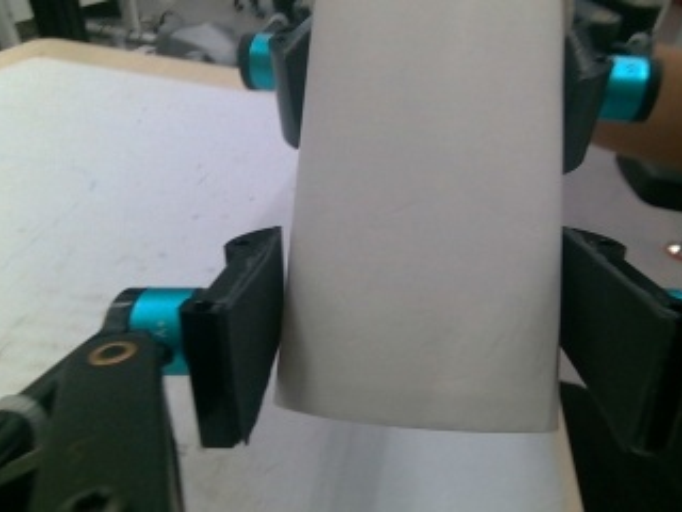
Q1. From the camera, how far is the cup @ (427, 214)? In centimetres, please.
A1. 8.8cm

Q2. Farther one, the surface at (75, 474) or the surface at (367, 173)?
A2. The surface at (367, 173)

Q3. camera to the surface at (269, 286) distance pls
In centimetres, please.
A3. 9.2cm

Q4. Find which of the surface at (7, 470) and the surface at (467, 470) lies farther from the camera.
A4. The surface at (467, 470)

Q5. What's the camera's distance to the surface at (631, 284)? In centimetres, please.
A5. 7.4cm

